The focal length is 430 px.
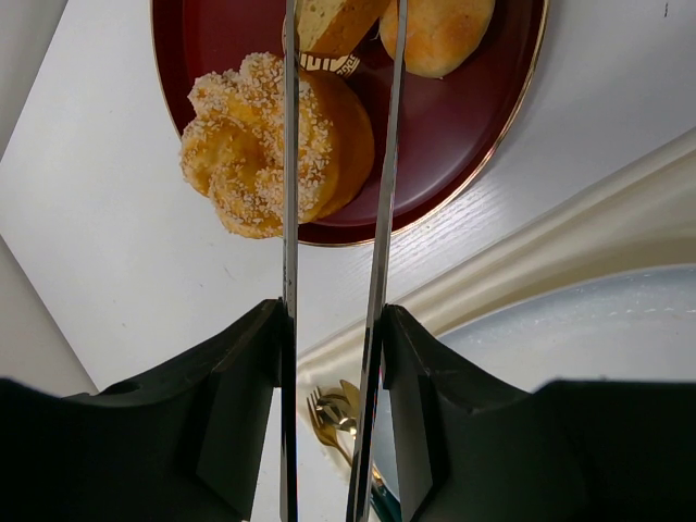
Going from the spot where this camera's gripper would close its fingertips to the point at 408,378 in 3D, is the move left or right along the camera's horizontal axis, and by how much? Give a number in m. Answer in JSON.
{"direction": "right", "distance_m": 0.019}

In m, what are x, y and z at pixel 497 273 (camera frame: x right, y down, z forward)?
(0.101, 0.006, 0.288)

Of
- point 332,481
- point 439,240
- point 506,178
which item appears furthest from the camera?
point 332,481

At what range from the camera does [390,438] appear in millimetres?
347

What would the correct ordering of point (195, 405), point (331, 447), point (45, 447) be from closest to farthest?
point (45, 447)
point (195, 405)
point (331, 447)

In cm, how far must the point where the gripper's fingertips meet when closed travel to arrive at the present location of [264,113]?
15.9

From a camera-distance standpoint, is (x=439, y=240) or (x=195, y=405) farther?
(x=439, y=240)

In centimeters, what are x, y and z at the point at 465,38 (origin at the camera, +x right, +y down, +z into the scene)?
(6.5, -12.5, 23.4)

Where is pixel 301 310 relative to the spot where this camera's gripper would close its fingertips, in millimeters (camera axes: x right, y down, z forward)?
(-36, 25, 241)

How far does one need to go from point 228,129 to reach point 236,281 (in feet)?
0.575

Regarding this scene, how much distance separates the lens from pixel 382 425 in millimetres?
347

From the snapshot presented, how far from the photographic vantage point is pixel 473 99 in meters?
0.265

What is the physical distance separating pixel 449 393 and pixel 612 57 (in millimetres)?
245

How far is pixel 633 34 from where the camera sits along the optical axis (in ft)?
0.736

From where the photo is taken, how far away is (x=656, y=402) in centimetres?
3.3

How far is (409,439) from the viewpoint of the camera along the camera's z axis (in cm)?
8.8

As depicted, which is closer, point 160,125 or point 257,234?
point 257,234

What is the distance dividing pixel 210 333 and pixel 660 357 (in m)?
0.397

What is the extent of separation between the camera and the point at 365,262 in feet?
1.126

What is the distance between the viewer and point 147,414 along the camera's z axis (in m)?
0.055

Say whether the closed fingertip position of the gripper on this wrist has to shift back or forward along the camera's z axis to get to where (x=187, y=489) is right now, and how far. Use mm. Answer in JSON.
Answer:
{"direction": "back", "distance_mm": 78}

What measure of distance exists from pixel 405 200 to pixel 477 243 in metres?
0.059

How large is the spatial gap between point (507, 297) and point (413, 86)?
154mm

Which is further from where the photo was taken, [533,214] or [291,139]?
[533,214]

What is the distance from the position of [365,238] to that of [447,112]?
10.1 centimetres

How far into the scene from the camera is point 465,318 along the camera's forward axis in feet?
0.985

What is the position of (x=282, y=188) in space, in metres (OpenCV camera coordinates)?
(-0.040, -0.046, 0.257)
